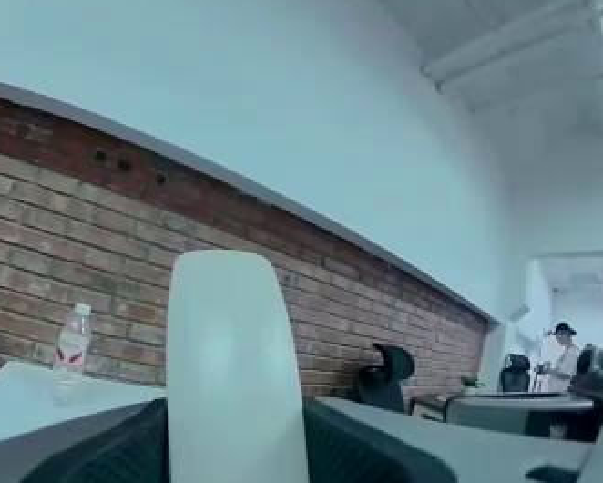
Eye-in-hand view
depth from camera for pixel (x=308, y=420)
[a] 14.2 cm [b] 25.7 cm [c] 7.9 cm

c

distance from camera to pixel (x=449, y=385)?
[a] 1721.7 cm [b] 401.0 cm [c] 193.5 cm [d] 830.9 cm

c

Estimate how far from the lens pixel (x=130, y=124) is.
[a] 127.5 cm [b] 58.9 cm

b

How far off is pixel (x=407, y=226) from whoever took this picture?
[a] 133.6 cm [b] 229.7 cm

a

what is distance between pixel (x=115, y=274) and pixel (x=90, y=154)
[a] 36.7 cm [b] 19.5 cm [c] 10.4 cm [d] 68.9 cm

a

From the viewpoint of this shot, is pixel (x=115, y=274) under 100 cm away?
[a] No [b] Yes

b

